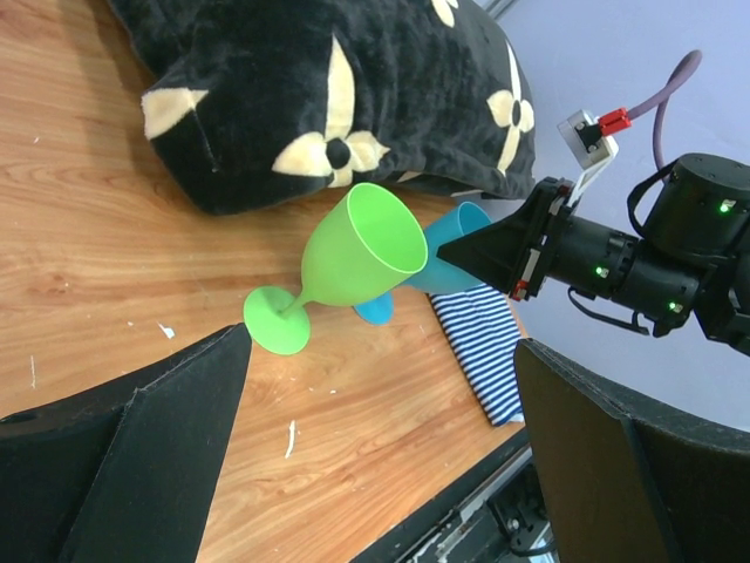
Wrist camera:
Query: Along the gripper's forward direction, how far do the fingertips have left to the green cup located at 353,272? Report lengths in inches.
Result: About 5.6 inches.
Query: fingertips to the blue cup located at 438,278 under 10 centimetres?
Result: No.
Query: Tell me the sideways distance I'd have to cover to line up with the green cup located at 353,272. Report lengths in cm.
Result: Left by 2.4 centimetres.
